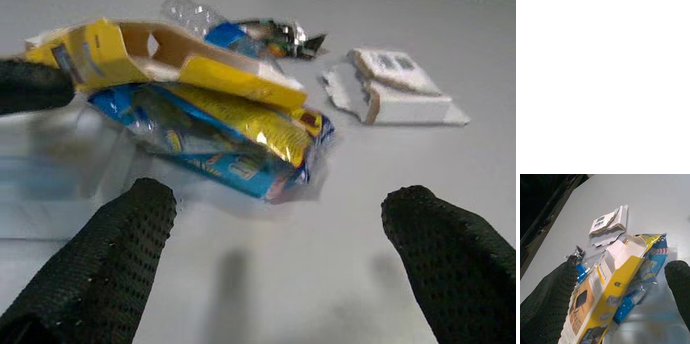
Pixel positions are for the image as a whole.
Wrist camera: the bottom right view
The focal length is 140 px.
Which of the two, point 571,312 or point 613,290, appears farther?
point 571,312

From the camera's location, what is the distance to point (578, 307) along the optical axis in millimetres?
165

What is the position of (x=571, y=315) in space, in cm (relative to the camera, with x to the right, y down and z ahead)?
(-3.9, 6.8, 17.1)

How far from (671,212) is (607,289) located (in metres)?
0.20

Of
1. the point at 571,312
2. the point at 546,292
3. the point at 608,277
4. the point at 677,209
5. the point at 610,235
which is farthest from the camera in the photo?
the point at 610,235

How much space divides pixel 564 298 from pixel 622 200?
36.4cm

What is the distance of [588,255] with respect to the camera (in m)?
0.35

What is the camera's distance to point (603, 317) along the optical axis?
0.480 feet

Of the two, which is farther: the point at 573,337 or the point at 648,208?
the point at 648,208

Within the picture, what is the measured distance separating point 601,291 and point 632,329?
6.0 cm

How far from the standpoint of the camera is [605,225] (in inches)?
12.89

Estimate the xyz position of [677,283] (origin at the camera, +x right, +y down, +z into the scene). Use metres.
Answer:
(0.042, 0.014, 0.081)

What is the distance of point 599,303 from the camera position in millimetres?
137

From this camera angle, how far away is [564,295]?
8.0 cm

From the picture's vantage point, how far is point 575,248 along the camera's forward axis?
1.353ft

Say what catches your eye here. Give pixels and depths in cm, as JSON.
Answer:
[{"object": "yellow box", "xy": [601, 298], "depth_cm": 13.5}]

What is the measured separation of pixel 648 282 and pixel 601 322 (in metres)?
0.07

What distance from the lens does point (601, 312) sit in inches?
5.60
